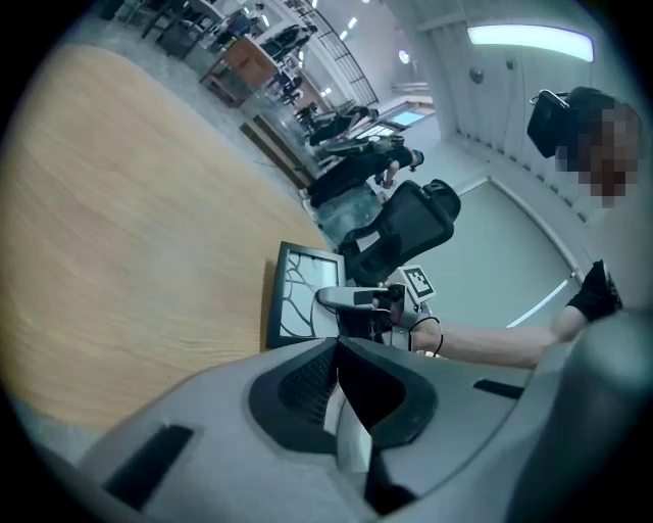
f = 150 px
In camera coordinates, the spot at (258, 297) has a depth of 21.0 cm.
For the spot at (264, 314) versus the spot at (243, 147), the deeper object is the spot at (243, 147).
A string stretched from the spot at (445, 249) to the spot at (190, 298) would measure 220.3 cm.
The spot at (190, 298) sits 13.0 cm from the camera.
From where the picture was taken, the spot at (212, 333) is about 13.5 cm away.
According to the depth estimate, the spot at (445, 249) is 165.0 cm from the camera.
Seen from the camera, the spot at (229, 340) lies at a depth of 14.7 cm.
